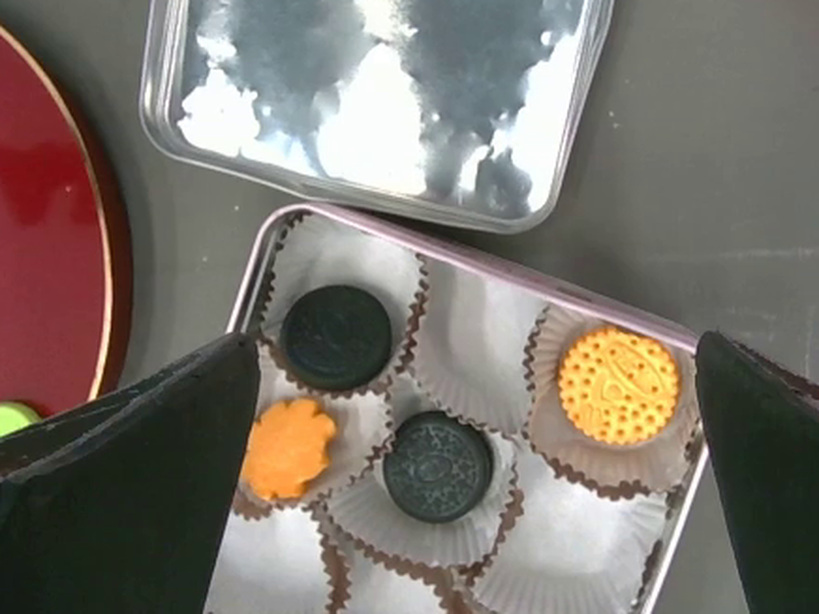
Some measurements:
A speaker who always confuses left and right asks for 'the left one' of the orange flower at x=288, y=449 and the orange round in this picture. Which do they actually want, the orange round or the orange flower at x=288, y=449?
the orange round
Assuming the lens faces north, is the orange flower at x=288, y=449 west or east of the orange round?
west
